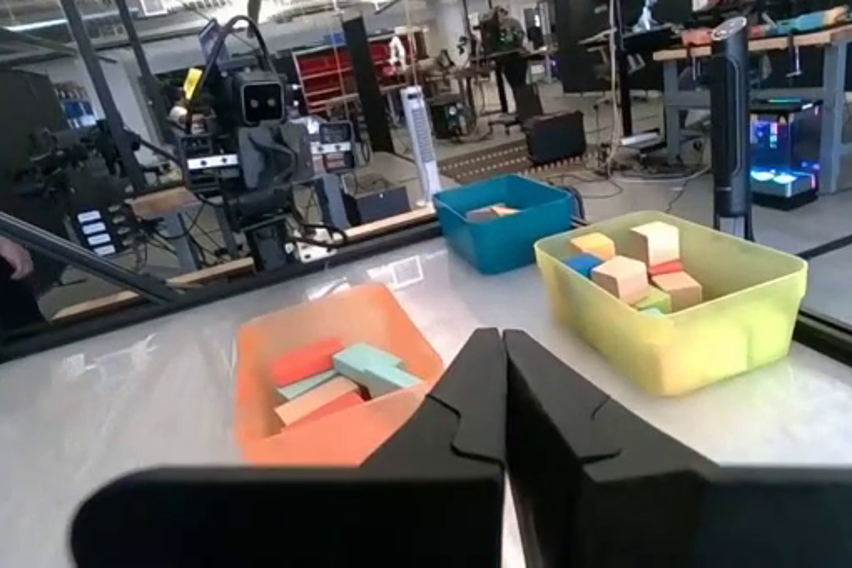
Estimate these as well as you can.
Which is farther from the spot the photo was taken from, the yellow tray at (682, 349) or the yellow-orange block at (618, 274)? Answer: the yellow-orange block
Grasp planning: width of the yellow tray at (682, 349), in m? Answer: 0.19 meters
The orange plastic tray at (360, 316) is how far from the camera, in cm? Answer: 48 centimeters
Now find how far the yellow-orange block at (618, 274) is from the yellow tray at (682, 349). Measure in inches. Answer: 3 inches
